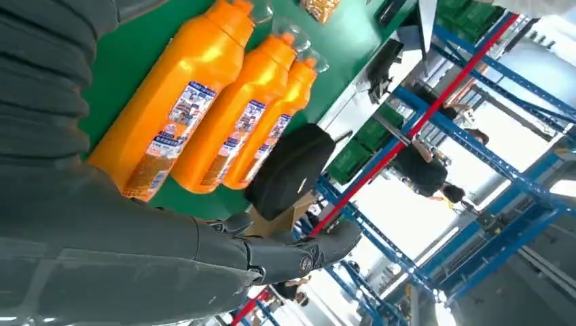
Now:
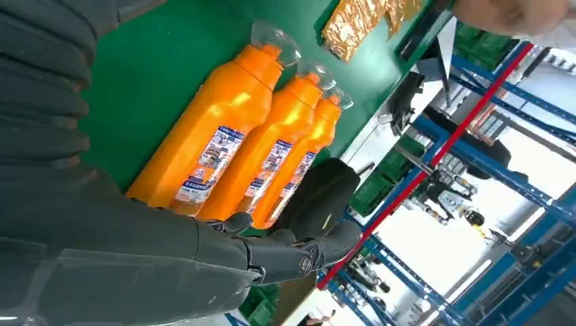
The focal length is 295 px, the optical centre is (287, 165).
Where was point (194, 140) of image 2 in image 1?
[164, 94]
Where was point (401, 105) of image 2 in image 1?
[379, 73]
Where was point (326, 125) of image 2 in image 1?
[301, 88]
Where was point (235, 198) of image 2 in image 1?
[208, 157]
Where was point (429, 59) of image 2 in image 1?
[409, 26]
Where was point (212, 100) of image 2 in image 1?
[182, 54]
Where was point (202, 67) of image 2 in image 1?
[172, 20]
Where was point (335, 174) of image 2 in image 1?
[311, 139]
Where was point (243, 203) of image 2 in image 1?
[217, 162]
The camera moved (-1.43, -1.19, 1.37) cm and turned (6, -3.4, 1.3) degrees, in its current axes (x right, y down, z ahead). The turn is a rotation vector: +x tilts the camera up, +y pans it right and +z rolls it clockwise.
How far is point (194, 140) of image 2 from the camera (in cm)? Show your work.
In image 1: (164, 94)
Lens distortion: small
Without the rotation = (164, 94) rotated by (-6, 3.4, -1.3) degrees = (185, 130)
Shift in y = 130 - 140 = -10 px
Pixels from centre = 130 - 165 = -35 px
Depth = (focal length * move down - pixels from centre * move ahead) / shift = (295 * (-1.19) - (-35) * 1.37) / (-10) = (-351.05 - (-47.95)) / (-10) = -303.1 / (-10) = 30.3 cm
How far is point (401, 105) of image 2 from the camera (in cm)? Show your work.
In image 1: (379, 73)
Lens distortion: small
Without the rotation = (379, 73) rotated by (-6, 3.4, -1.3) degrees = (394, 102)
Shift in x = 394 - 401 = -7 px, too small to triangulate
Depth ~ 81.3 cm
